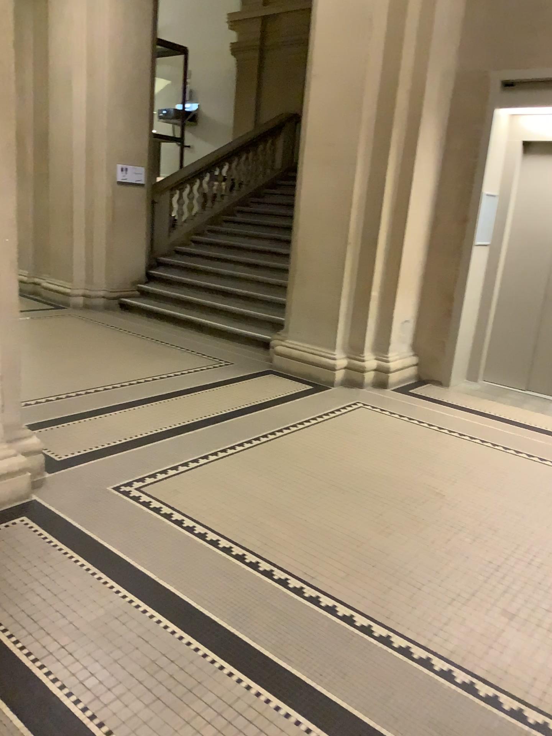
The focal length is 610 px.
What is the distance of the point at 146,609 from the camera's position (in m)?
2.26

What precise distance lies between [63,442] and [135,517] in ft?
3.23

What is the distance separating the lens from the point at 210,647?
82.8 inches

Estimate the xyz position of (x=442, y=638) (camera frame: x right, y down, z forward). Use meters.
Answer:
(0.62, 1.02, 2.24)

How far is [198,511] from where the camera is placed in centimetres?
301

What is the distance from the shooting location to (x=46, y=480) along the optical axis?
314 cm

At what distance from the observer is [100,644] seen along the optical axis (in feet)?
6.81

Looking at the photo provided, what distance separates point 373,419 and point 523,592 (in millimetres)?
2048

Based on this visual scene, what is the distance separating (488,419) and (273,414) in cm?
169

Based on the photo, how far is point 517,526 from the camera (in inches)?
124

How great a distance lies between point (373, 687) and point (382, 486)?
154cm

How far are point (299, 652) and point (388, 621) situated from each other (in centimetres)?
40

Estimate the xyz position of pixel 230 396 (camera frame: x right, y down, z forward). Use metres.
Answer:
(-0.35, 0.29, 4.76)

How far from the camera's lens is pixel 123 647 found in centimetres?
207

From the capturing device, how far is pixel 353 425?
4.38 meters

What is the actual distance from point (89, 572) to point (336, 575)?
1012mm

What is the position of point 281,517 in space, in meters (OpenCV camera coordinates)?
(0.03, 0.78, 3.02)

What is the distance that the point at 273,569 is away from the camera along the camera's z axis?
2.59 meters
